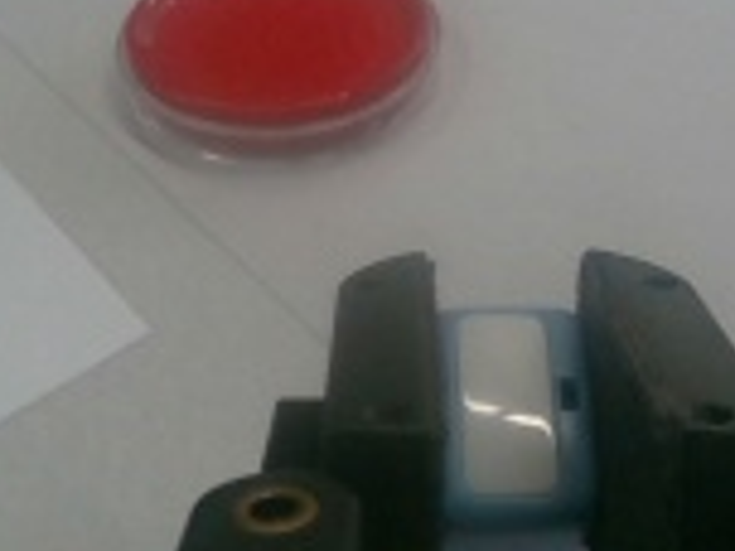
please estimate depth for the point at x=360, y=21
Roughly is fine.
27 cm
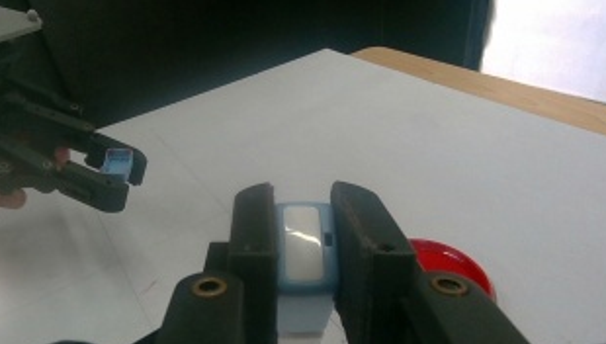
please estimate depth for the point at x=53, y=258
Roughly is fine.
31 cm
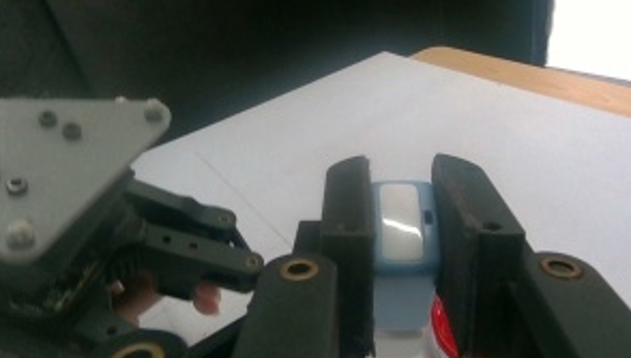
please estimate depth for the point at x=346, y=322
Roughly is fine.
7 cm
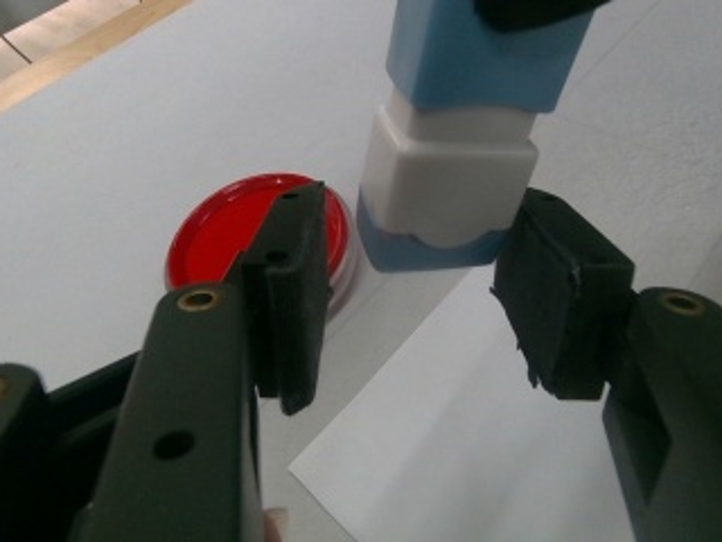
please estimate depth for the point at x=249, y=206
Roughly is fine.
22 cm
